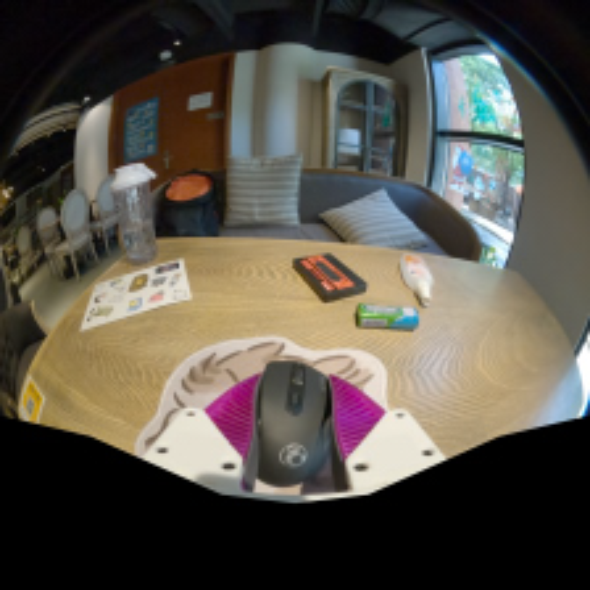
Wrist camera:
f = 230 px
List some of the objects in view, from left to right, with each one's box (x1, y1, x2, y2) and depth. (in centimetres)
sticker sheet: [82, 258, 192, 332], 31.0 cm
clear plastic water bottle: [111, 163, 158, 263], 31.7 cm
black backpack: [155, 169, 219, 237], 105.9 cm
gray sofa: [211, 169, 482, 261], 123.3 cm
striped pillow: [224, 155, 303, 227], 116.4 cm
black red cassette tape: [292, 253, 366, 303], 37.2 cm
striped pillow: [319, 190, 427, 250], 108.5 cm
wooden display cabinet: [324, 68, 408, 176], 168.1 cm
green gum pack: [356, 303, 419, 329], 28.6 cm
white glue bottle: [400, 253, 435, 306], 37.3 cm

